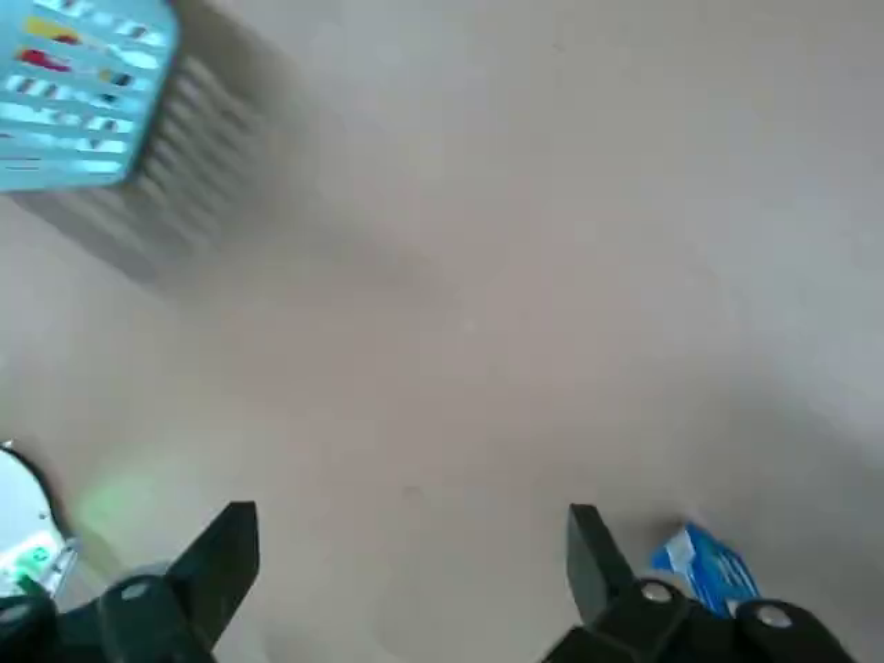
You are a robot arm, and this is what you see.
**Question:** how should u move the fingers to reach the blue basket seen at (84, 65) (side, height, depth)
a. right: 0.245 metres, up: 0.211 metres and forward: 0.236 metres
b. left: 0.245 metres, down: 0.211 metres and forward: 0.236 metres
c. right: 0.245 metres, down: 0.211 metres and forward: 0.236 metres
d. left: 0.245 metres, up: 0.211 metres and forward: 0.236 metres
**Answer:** d. left: 0.245 metres, up: 0.211 metres and forward: 0.236 metres

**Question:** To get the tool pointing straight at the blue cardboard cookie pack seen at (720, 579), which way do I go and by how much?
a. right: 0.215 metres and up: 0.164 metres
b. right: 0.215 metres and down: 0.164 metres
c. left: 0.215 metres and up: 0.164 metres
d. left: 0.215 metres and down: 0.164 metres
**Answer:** b. right: 0.215 metres and down: 0.164 metres

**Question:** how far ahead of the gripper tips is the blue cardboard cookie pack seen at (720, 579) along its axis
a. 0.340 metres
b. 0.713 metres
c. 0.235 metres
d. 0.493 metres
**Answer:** c. 0.235 metres

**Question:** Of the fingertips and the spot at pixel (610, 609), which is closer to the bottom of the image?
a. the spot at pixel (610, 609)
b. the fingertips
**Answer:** a. the spot at pixel (610, 609)

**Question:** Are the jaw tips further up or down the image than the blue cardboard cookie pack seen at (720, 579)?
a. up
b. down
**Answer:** a. up

